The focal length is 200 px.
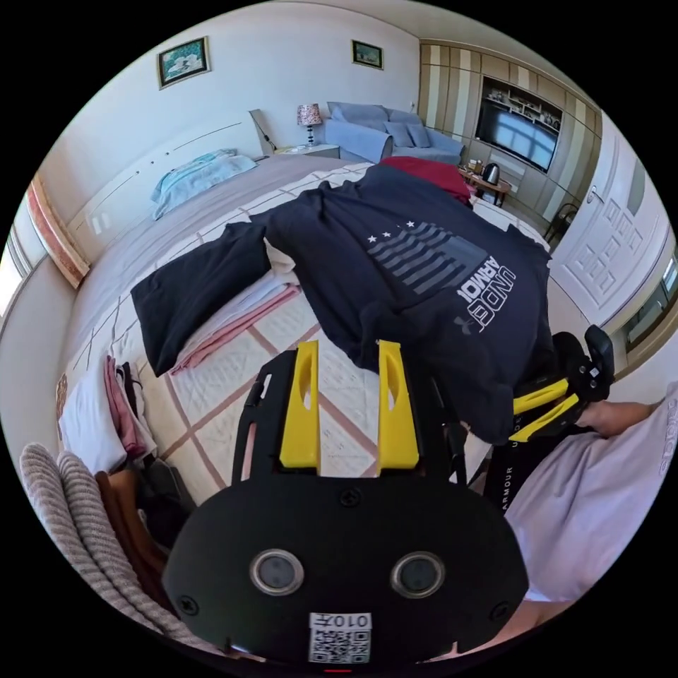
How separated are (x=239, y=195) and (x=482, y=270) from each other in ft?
3.109

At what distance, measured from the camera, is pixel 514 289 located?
327mm

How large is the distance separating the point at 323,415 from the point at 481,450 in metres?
0.225

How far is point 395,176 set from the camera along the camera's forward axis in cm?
49.6

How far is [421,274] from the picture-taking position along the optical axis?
0.338 metres

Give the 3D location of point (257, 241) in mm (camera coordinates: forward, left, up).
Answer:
(263, 128, 160)

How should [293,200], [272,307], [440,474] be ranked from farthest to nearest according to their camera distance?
[293,200] → [272,307] → [440,474]

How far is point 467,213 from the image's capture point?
0.440 metres

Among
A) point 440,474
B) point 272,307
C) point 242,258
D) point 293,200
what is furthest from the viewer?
point 293,200

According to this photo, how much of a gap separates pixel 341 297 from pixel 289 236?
0.231 metres

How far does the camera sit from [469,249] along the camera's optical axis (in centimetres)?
37.7

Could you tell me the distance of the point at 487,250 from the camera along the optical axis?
1.243ft

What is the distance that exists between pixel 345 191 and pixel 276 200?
0.239 m

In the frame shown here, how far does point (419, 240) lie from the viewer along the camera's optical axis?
1.268 feet

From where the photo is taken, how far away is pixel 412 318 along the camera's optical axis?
28.8cm

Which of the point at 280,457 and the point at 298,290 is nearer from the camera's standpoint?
the point at 280,457

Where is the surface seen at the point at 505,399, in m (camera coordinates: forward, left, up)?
(0.231, -0.247, -0.079)

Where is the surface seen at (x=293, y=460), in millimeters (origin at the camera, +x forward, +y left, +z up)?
(62, 17, -40)

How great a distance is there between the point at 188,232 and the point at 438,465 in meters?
0.905

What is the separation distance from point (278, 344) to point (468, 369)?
284 millimetres

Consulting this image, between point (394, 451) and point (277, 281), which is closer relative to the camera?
point (394, 451)

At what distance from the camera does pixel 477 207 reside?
0.516 m
